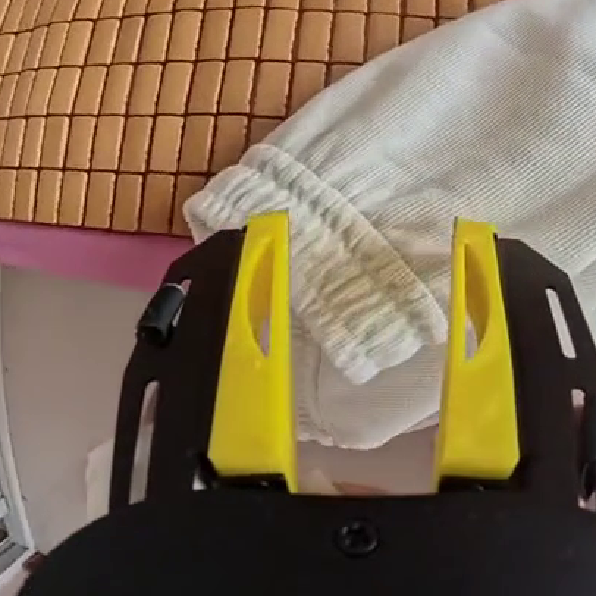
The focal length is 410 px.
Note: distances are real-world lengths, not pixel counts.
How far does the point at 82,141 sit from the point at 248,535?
1.014ft

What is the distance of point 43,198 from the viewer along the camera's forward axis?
0.944ft

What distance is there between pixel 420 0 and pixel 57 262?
1.133 feet

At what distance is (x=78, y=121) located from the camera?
27.7 cm

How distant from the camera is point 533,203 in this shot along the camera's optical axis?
0.18 metres

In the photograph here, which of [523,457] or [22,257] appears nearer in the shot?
[523,457]

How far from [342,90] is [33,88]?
265 millimetres

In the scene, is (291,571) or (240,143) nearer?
(291,571)

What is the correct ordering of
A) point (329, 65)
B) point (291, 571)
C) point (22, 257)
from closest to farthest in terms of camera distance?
point (291, 571) → point (329, 65) → point (22, 257)

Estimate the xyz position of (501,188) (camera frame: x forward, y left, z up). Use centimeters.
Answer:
(18.7, -10.3, 5.4)

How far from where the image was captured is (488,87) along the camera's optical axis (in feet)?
0.63

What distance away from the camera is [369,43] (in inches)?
9.43

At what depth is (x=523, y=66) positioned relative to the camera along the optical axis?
182 millimetres

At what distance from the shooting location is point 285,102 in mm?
252

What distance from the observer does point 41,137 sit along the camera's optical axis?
284mm

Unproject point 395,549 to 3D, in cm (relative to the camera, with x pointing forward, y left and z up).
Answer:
(5.1, -1.2, -3.5)

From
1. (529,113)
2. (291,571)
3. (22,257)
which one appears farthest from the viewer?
(22,257)

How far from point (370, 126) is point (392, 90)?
0.03 m

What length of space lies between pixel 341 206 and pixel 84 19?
278mm

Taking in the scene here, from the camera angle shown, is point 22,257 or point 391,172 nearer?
point 391,172

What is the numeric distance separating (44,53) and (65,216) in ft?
0.47

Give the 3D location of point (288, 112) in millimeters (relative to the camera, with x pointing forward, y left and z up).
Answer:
(253, 9, 120)

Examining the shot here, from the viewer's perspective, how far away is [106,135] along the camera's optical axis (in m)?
0.28
